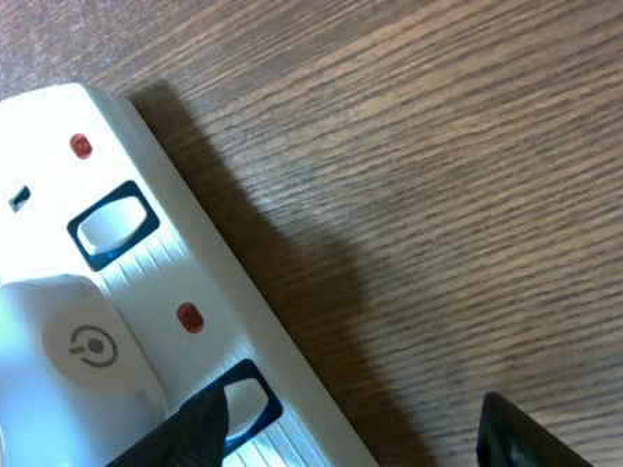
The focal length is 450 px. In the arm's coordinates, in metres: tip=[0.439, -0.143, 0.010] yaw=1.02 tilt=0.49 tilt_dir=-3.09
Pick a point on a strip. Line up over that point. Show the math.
Strip: at (121, 153)
Where the gripper would land: (376, 383)
Offset right in the image ≈ -0.063 m
Offset up in the image ≈ 0.058 m
Image right, in the arm's axes = (cos(yaw), sin(yaw)) = (cos(1.02), sin(1.02)) = (0.523, 0.852)
Image up, in the arm's axes = (-sin(yaw), cos(yaw)) = (-0.852, 0.523)
Move = offset right × image right + offset up × image up = -0.063 × (0.523, 0.852) + 0.058 × (-0.852, 0.523) = (-0.082, -0.023) m
Goal = tip + move = (0.439, -0.143) + (-0.082, -0.023) = (0.357, -0.166) m
Distance to move = √((-0.082)² + (-0.023)²) = 0.085 m
Lined up before the move (within 0.02 m)? 0.085 ≥ 0.02, so no
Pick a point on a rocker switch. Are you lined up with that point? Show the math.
Rocker switch: at (251, 400)
Where the gripper would land: (376, 383)
Offset right in the image ≈ -0.025 m
Offset up in the image ≈ -0.001 m
Image right, in the arm's axes = (cos(yaw), sin(yaw)) = (cos(1.02), sin(1.02)) = (0.523, 0.852)
Image up, in the arm's axes = (-sin(yaw), cos(yaw)) = (-0.852, 0.523)
Move = offset right × image right + offset up × image up = -0.025 × (0.523, 0.852) + (-0.001) × (-0.852, 0.523) = (-0.012, -0.022) m
Goal = tip + move = (0.439, -0.143) + (-0.012, -0.022) = (0.427, -0.165) m
Distance to move = √((-0.012)² + (-0.022)²) = 0.025 m
Lined up (within 0.02 m)? 0.025 ≥ 0.02, so no
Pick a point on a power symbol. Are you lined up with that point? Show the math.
Power symbol: at (95, 346)
Where the gripper would land: (376, 383)
Offset right in the image ≈ -0.051 m
Offset up in the image ≈ 0.014 m
Image right, in the arm's axes = (cos(yaw), sin(yaw)) = (cos(1.02), sin(1.02)) = (0.523, 0.852)
Image up, in the arm's axes = (-sin(yaw), cos(yaw)) = (-0.852, 0.523)
Move = offset right × image right + offset up × image up = -0.051 × (0.523, 0.852) + 0.014 × (-0.852, 0.523) = (-0.039, -0.036) m
Goal = tip + move = (0.439, -0.143) + (-0.039, -0.036) = (0.400, -0.179) m
Distance to move = √((-0.039)² + (-0.036)²) = 0.053 m
Lined up (within 0.02 m)? 0.053 ≥ 0.02, so no
